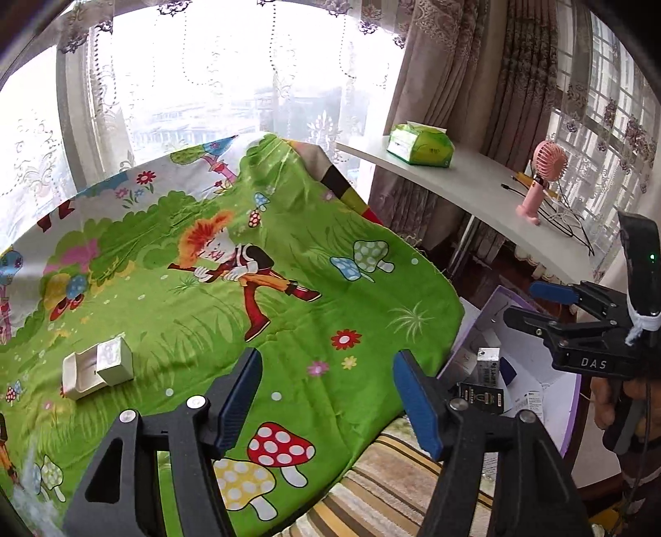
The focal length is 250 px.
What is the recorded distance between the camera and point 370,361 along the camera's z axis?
27.2 cm

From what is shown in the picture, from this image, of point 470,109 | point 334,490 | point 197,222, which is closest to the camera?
point 334,490

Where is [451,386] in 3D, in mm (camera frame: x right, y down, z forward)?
(179, 144, 310)

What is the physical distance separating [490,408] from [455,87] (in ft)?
3.369

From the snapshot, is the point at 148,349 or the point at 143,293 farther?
the point at 143,293

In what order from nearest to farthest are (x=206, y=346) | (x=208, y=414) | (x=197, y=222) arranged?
(x=208, y=414), (x=206, y=346), (x=197, y=222)

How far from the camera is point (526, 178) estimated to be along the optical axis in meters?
0.610

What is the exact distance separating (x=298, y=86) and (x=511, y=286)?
171.7cm

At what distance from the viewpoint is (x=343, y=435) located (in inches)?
8.55

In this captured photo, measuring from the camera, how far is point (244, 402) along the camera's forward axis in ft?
0.281

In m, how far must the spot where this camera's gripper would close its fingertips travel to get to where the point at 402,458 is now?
0.135

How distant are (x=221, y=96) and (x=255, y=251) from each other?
16.11 inches

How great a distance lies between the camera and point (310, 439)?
0.697ft

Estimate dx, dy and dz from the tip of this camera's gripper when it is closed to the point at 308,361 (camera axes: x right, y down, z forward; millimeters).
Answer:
(-19, 50, 142)

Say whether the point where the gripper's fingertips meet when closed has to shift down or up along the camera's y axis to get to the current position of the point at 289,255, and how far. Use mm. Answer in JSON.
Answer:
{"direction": "up", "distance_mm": 78}

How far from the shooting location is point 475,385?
11.30 inches

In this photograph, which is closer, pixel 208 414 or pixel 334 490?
pixel 208 414

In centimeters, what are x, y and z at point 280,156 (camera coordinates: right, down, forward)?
(-7.8, -22.0, 39.1)

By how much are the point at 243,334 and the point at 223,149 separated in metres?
0.440

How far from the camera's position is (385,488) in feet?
0.470

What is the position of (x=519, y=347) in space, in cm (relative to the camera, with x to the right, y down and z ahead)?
(37.7, 12.1, 38.2)

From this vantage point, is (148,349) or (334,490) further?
(148,349)

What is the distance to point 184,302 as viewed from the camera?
0.316 m

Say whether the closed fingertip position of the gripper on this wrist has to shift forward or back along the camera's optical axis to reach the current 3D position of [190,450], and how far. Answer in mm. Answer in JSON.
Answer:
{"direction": "back", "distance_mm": 79}

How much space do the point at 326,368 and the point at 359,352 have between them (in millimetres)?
43

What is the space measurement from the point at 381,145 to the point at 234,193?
40.0cm

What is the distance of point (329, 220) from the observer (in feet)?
1.233
